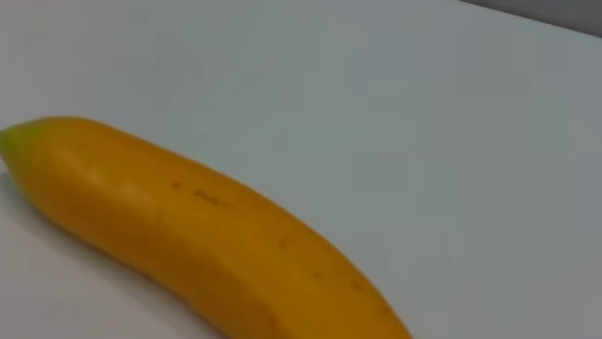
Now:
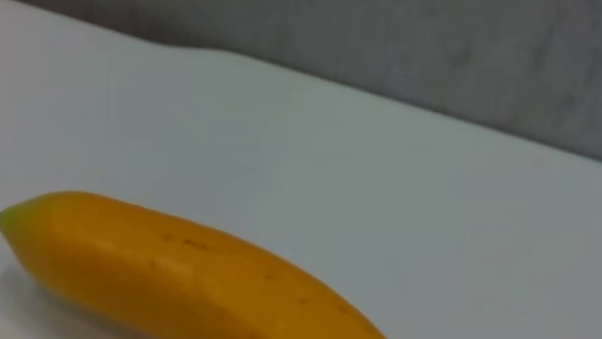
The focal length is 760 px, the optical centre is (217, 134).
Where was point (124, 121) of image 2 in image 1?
[96, 0]
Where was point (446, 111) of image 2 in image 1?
out of view
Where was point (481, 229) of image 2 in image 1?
[456, 95]
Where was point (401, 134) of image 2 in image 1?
[378, 10]
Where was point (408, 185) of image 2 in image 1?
[384, 56]
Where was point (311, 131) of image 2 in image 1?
[288, 8]
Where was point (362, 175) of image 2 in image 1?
[338, 48]
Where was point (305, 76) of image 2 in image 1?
out of view
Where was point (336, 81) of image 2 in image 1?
out of view
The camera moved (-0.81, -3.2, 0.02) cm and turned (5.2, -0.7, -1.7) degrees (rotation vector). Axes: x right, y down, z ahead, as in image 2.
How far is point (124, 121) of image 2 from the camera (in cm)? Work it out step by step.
Match in image 1: (96, 0)
Lens distortion: small
Without the rotation = (96, 0) rotated by (-5.2, 0.7, 1.7) degrees = (110, 67)
Disparity in y = 67 − 121 = -54 px
Pixels from centre = 67 − 134 = -67 px
Depth = (focal length × move down − pixels from centre × move ahead) / disparity = (760 × (-3.2) − (-67) × 0.02) / (-54) = (-2432 − (-1.34)) / (-54) = -2430.66 / (-54) = 45.0 cm
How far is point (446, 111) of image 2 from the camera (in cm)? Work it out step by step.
Match in image 1: out of view, so can't triangulate
Depth ≈ 51.8 cm
